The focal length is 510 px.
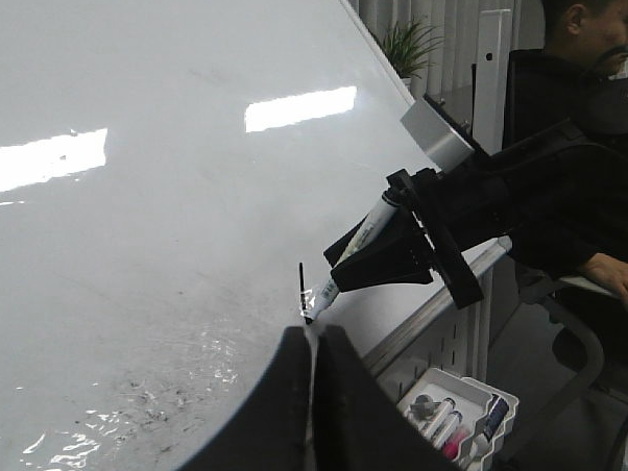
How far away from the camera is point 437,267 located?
1.230 ft

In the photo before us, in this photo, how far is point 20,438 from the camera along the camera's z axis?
0.921 ft

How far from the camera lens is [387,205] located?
15.30 inches

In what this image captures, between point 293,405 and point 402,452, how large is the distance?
1.9cm

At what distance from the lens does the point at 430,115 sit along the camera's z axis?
34.4 cm

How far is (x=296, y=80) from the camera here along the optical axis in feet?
1.926

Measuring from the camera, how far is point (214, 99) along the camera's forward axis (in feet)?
1.600

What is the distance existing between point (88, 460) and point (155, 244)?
147mm

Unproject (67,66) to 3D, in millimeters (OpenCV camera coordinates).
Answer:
(-192, -132, 399)

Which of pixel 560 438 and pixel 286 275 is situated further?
pixel 560 438

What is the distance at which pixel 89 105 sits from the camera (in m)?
0.397

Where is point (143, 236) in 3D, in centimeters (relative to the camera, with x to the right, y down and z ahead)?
(-12.5, 0.0, 37.8)

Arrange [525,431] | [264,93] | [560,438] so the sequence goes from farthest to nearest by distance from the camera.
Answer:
1. [560,438]
2. [525,431]
3. [264,93]

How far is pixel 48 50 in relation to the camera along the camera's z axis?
1.292ft

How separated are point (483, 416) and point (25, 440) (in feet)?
1.674

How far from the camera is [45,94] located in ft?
1.235

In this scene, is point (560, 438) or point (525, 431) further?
point (560, 438)

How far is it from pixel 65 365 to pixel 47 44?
0.812 feet

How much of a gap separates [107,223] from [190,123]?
0.436ft

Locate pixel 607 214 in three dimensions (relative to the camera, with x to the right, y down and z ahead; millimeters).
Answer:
(622, -46, 1101)

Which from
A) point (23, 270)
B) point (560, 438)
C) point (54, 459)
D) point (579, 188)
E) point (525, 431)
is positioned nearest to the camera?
point (54, 459)

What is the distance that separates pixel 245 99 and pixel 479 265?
0.348 metres
